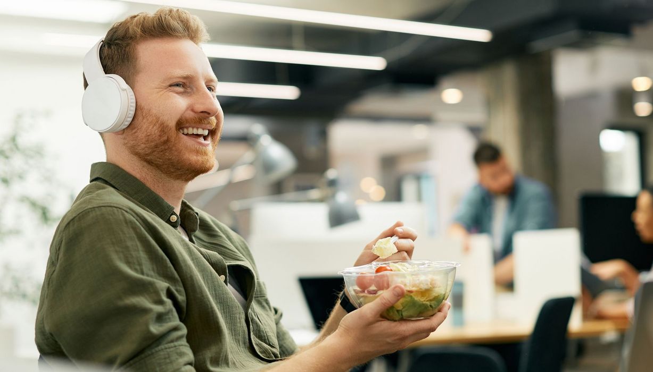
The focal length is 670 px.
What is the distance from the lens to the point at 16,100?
4.77 meters

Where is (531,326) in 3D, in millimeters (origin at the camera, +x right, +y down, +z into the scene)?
(987, 674, 3197)

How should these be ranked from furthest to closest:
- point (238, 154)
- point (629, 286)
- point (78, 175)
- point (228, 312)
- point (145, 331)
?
point (238, 154) → point (78, 175) → point (629, 286) → point (228, 312) → point (145, 331)

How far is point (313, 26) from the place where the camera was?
7.21 meters

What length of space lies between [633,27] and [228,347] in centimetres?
581

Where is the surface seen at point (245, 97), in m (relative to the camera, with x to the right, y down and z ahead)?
(-0.99, -1.08, 8.13)

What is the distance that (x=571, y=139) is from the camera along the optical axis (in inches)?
355

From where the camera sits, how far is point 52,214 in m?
4.07

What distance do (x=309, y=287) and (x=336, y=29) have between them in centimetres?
494

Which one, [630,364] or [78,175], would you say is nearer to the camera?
[630,364]

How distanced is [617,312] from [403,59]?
424 centimetres

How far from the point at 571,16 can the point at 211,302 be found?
503 cm

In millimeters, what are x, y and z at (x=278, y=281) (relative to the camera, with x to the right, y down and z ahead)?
(-221, 438, 3033)

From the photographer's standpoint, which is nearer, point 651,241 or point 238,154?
point 651,241

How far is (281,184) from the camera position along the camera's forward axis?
957cm

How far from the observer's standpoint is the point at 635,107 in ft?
30.1

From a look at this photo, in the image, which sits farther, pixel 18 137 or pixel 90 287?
pixel 18 137

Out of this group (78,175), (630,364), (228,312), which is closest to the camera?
(228,312)

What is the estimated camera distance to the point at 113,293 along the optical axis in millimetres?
947

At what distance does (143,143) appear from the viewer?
3.92 ft

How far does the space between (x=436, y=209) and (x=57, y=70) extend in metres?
6.87

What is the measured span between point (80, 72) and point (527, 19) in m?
3.61

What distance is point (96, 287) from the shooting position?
3.12ft
